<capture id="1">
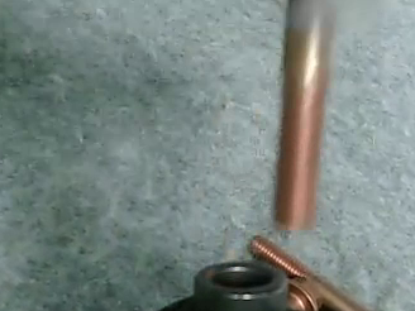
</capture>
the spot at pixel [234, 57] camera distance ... 0.327m
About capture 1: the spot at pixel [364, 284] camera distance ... 0.239m
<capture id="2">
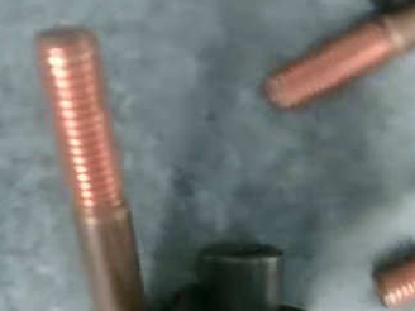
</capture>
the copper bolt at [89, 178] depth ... 0.115m
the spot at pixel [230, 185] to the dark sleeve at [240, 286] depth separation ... 0.020m
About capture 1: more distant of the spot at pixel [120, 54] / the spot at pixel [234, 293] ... the spot at pixel [120, 54]
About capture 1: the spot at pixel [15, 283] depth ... 0.202m
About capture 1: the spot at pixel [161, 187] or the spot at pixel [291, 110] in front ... the spot at pixel [291, 110]
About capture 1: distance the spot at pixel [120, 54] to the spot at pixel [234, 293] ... 0.213m
